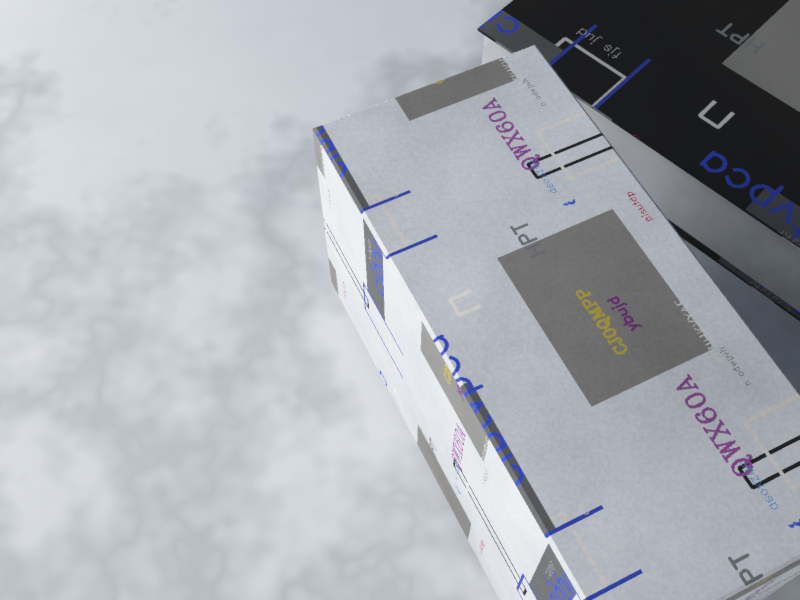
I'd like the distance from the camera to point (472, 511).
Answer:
23.8 cm
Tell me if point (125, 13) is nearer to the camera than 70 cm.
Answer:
yes
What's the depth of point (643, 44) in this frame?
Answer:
30.8 cm
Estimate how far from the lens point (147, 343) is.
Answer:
28.8 cm
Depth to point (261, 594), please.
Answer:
25.1 cm
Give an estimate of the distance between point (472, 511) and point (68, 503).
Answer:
11.1 cm
